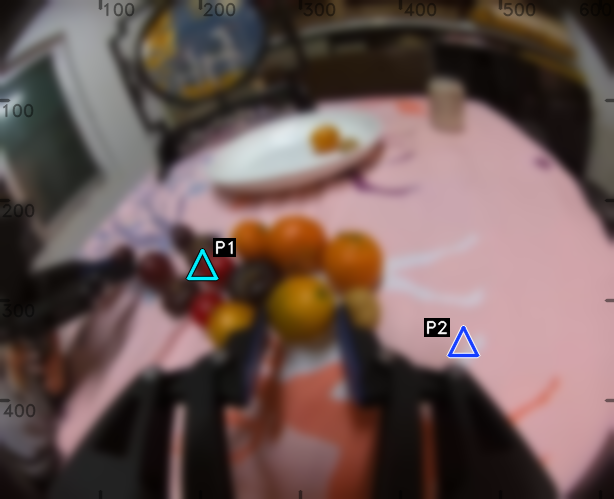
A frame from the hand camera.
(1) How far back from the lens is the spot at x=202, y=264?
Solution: 18.0 cm.
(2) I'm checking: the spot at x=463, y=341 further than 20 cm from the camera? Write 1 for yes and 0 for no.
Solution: 0
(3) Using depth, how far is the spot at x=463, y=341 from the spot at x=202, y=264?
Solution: 19.5 cm.
